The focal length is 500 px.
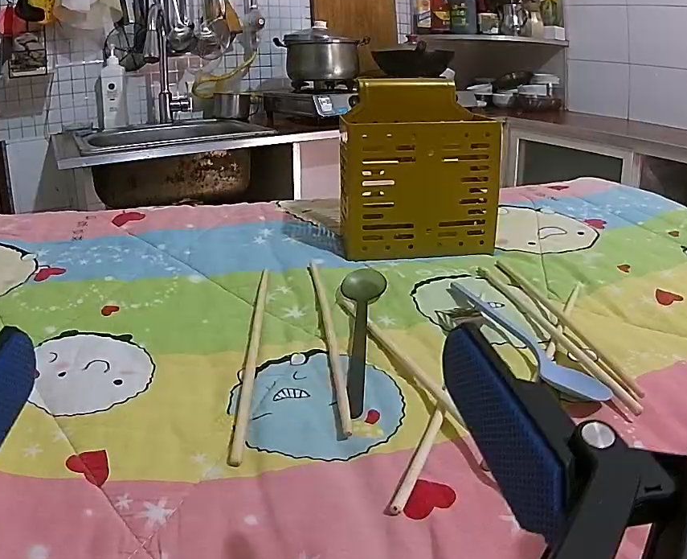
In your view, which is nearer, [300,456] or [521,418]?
[521,418]

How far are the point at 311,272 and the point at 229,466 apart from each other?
9.11 inches

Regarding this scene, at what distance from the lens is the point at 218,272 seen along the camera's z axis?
0.430 m

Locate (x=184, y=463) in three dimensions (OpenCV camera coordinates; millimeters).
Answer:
(-73, 93, 224)

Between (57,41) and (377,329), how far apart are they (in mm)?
1568

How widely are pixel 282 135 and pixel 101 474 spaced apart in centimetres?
115.3

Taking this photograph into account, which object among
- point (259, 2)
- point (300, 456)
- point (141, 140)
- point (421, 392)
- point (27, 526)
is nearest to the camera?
point (27, 526)

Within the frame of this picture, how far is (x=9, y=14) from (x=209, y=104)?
0.774 meters

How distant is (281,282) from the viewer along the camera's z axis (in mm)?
418

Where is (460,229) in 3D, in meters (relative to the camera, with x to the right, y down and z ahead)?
(0.116, -0.045, 0.480)

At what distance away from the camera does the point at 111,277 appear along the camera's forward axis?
0.399 metres

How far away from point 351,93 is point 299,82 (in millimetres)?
182

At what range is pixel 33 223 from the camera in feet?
1.688

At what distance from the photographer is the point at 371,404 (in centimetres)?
27.6

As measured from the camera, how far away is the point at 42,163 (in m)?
1.423

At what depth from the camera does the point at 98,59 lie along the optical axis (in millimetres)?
1399

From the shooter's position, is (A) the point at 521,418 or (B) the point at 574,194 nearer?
(A) the point at 521,418

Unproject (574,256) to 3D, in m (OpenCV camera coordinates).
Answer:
(0.231, -0.013, 0.456)

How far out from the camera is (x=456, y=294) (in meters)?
0.396

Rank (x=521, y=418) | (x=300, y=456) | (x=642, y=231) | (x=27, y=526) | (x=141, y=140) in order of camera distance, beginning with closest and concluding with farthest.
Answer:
(x=521, y=418)
(x=27, y=526)
(x=300, y=456)
(x=642, y=231)
(x=141, y=140)

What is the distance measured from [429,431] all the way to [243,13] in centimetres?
176.9

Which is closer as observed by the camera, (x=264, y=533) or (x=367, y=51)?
(x=264, y=533)

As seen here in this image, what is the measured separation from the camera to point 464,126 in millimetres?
438
